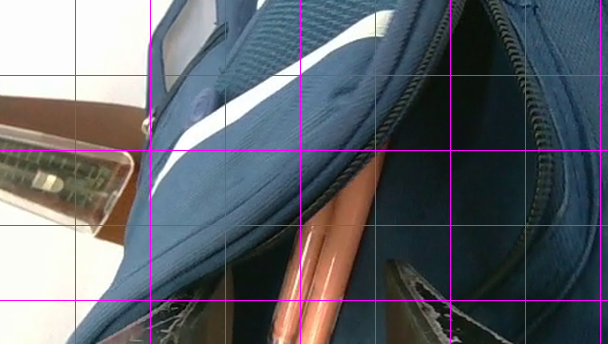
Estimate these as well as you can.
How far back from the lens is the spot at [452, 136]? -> Its depth is about 6.5 inches.
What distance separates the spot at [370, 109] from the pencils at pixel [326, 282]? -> Looks like 2.7 inches.
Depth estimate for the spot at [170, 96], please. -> 13.4 inches or so.
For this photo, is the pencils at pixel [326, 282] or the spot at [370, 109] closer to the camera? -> The spot at [370, 109], I think.
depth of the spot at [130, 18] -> Close to 25.8 inches.
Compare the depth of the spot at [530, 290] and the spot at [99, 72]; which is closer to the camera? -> The spot at [530, 290] is closer.
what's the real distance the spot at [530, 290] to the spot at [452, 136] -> Straight line: 1.9 inches.
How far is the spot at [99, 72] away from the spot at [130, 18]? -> ~2.7 inches
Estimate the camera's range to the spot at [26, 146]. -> It's roughly 16.6 inches from the lens.
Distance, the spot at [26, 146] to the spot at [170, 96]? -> Around 5.8 inches, point to point.
